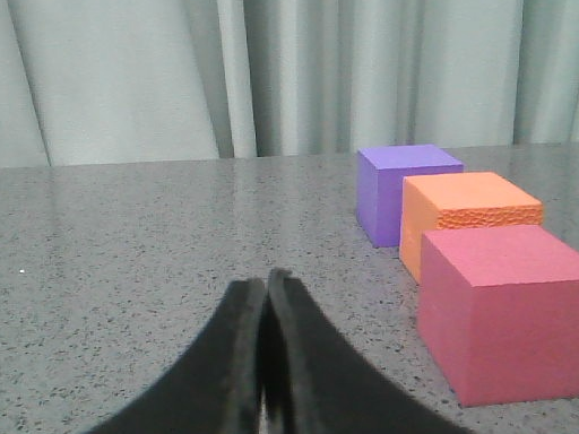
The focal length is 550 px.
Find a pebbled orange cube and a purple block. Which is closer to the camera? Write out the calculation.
Pebbled orange cube: at (466, 218), depth ≈ 30.6 cm
Purple block: at (383, 198), depth ≈ 39.0 cm
Compare the depths: 30.6 < 39.0
Answer: pebbled orange cube
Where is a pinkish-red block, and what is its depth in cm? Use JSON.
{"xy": [511, 314], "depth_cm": 23.0}
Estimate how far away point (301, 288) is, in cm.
10.7
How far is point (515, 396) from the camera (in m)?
0.242
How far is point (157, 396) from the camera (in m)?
0.069
